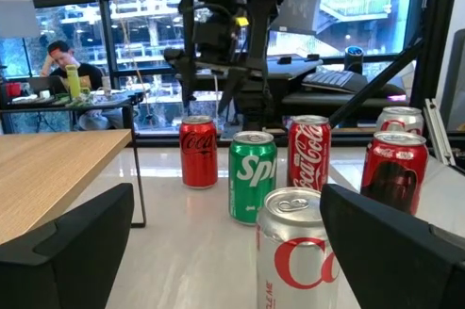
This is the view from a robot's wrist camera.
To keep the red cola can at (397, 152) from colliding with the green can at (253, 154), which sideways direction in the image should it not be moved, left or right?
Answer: left
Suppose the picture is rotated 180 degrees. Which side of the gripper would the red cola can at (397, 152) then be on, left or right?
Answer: left
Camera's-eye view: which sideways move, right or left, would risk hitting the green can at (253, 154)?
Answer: right
